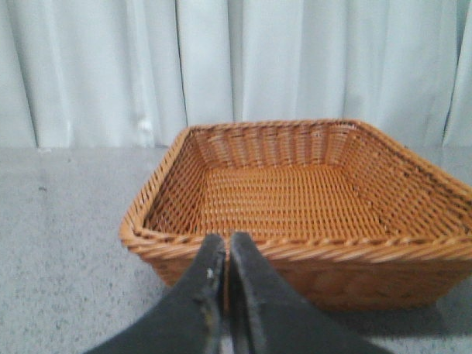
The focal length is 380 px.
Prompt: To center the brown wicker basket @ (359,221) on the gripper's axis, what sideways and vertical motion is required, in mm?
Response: right by 128 mm, down by 96 mm

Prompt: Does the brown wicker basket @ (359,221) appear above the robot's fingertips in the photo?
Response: yes

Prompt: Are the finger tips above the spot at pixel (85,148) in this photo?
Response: no

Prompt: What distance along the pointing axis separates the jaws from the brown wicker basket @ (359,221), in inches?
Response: 8.5 in

